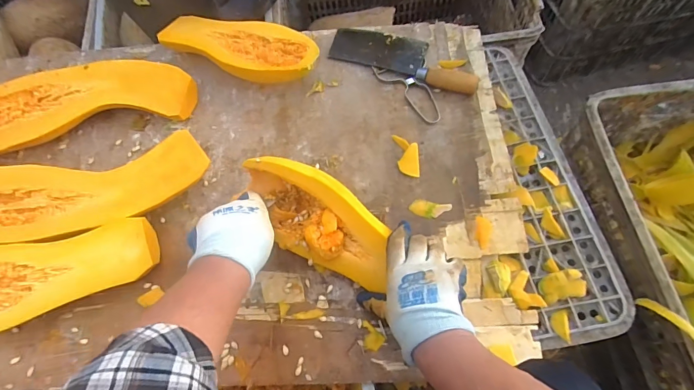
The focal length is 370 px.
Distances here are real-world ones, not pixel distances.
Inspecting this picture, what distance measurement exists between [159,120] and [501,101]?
0.611 m

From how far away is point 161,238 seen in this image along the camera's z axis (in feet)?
1.849

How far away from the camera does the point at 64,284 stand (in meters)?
0.515

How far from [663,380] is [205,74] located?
2.944 ft

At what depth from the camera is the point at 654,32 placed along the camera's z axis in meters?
0.845

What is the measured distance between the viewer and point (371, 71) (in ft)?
2.187

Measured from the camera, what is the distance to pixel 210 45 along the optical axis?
0.660 metres

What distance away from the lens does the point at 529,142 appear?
0.611 m

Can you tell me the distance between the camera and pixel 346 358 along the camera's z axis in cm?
47.0

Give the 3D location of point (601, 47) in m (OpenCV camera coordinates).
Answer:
(0.594, -0.344, 0.863)

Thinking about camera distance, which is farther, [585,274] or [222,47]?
[222,47]

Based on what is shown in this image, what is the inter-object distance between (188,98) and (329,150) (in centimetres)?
26.1

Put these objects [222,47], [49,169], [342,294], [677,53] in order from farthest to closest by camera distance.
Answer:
1. [677,53]
2. [222,47]
3. [49,169]
4. [342,294]

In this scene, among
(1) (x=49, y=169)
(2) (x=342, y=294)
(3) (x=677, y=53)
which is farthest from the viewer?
(3) (x=677, y=53)

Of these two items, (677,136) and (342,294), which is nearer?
(342,294)

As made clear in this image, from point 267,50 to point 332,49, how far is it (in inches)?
4.86

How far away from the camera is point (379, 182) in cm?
57.6

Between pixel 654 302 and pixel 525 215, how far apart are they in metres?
0.194

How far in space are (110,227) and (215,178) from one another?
0.536 ft

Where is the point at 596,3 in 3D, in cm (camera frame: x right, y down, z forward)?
(50.3, -38.8, 74.6)

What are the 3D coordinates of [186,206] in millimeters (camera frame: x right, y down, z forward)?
(-255, 19, 588)

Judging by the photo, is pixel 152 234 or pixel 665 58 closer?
pixel 152 234

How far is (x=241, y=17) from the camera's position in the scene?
729 millimetres
